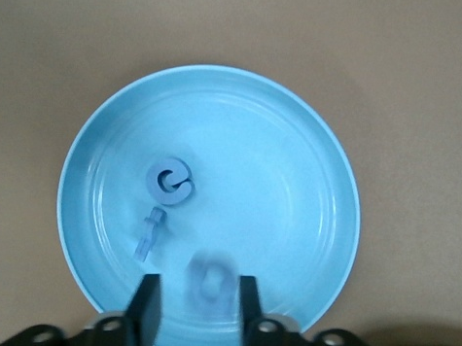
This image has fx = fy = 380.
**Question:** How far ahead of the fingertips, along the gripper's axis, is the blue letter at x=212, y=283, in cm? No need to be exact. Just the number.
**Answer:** 10

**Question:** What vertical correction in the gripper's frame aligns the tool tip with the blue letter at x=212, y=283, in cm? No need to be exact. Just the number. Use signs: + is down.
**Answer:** 3

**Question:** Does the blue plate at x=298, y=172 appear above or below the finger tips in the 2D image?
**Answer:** above

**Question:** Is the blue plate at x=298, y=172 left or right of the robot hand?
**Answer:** right

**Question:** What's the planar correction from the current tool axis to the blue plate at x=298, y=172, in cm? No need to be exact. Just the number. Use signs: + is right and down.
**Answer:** 6, -5

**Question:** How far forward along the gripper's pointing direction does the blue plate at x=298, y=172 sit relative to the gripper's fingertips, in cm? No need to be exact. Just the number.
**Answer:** 9

